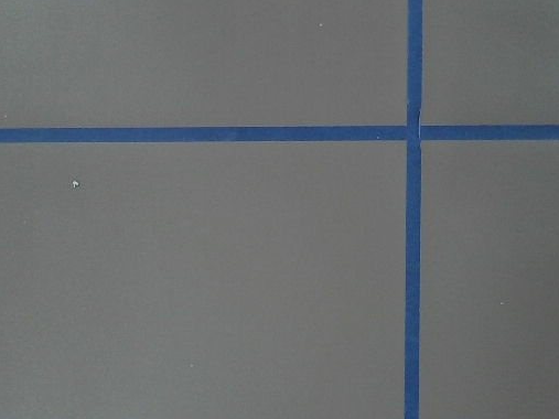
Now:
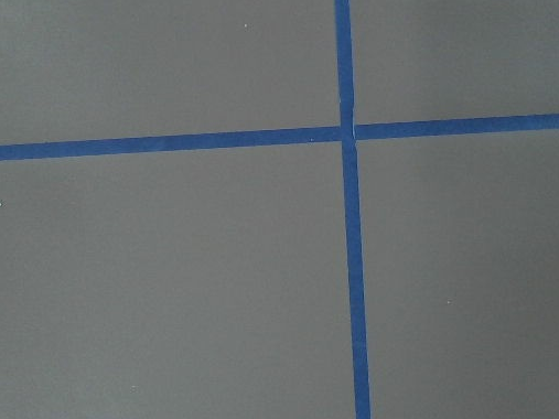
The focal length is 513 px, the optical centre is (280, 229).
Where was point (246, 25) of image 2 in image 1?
[321, 25]
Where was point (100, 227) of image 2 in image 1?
[170, 211]
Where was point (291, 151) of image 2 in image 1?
[357, 148]
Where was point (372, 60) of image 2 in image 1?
[441, 63]
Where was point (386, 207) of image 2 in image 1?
[446, 207]
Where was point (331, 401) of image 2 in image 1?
[381, 392]
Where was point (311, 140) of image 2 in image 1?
[377, 138]
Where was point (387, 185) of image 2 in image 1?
[449, 186]
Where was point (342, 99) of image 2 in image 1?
[410, 100]
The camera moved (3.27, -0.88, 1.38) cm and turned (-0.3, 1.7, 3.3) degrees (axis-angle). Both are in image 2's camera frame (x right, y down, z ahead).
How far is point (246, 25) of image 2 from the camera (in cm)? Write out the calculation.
Match in image 1: (321, 25)
Lens distortion: small
Without the rotation = (321, 25) rotated by (0.3, -1.7, -3.3) degrees = (294, 21)
Shift in x = 294 − 246 = 48 px
Pixels from centre = 294 − 280 = 14 px
Depth = (focal length × move right − pixels from centre × move ahead) / shift = (513 × 3.27 − 14 × 1.38) / 48 = (1677.51 − 19.32) / 48 = 1658.19 / 48 = 34.5 cm
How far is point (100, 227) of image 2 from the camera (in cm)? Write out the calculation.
Match in image 1: (170, 211)
Lens distortion: small
Without the rotation = (170, 211) rotated by (0.3, -1.7, -3.3) degrees = (153, 215)
Shift in x = 153 − 100 = 53 px
Pixels from centre = 153 − 280 = -127 px
Depth = (focal length × move right − pixels from centre × move ahead) / shift = (513 × 3.27 − (-127) × 1.38) / 53 = (1677.51 − (-175.26)) / 53 = 1852.77 / 53 = 35.0 cm
